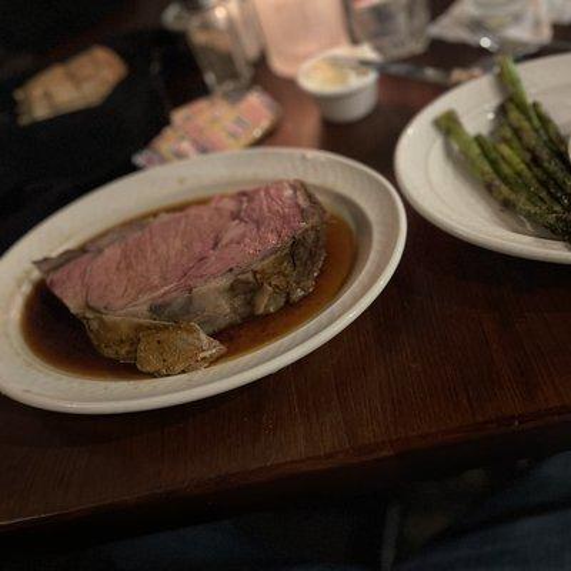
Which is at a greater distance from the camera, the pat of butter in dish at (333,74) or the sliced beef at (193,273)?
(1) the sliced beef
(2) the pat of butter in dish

(2)

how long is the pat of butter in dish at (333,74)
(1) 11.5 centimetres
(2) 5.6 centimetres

(2)

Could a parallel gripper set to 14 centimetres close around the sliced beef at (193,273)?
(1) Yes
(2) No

(1)

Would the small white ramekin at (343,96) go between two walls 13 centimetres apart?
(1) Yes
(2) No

(1)

